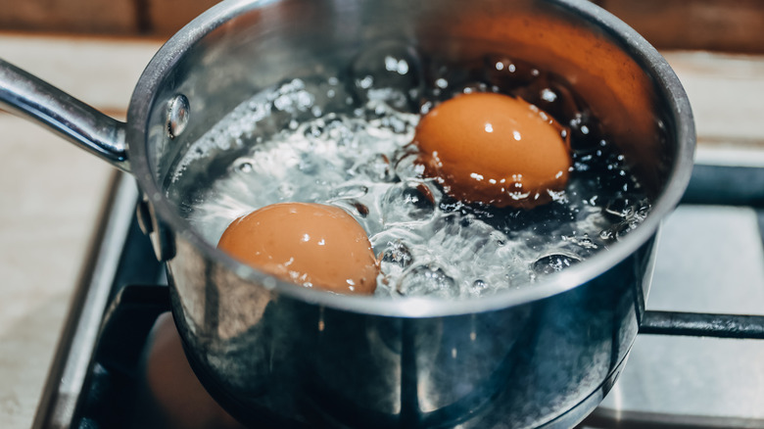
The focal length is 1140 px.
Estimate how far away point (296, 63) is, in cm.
46.6
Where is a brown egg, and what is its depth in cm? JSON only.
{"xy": [306, 246], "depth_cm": 38.4}
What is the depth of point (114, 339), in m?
0.431
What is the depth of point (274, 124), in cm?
47.3
